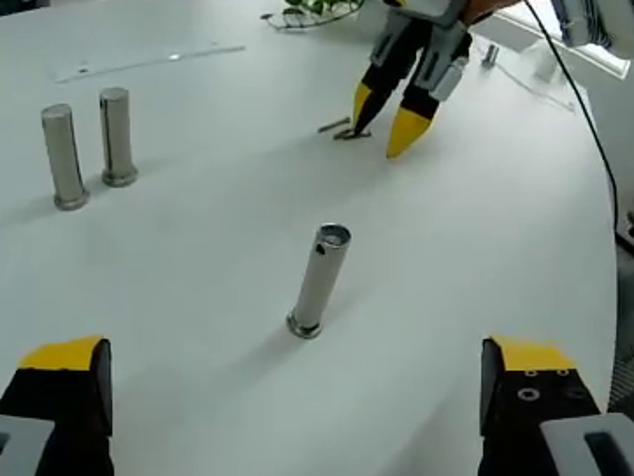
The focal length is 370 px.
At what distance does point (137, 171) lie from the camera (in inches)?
9.54

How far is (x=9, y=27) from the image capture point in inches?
18.40

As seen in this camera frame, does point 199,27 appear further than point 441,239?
Yes

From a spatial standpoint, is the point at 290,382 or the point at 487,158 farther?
the point at 487,158

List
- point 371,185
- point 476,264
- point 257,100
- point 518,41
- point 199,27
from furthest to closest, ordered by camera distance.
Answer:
point 518,41 > point 199,27 > point 257,100 > point 371,185 > point 476,264

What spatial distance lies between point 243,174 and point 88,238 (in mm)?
123

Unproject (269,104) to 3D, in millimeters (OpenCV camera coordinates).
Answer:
(-49, -140, 372)

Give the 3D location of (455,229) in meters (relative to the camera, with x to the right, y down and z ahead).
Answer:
(0.108, -0.004, 0.276)

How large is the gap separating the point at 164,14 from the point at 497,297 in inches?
30.35

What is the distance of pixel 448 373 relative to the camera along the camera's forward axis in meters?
0.180

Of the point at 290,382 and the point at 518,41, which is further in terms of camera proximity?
the point at 518,41

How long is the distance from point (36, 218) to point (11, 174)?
0.206ft

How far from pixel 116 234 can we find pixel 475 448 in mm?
226

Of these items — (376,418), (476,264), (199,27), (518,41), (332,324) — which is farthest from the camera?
(518,41)

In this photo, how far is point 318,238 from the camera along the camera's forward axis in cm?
14.4

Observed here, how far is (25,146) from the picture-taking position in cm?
23.0

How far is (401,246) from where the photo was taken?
9.71 inches

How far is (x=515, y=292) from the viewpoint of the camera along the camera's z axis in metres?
0.235

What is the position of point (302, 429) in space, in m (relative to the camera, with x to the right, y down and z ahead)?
(-0.005, 0.083, 0.146)

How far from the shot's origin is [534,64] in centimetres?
108.2

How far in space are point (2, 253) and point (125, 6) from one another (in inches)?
31.31

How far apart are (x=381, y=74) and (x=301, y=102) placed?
0.354 feet

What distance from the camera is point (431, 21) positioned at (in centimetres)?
27.7
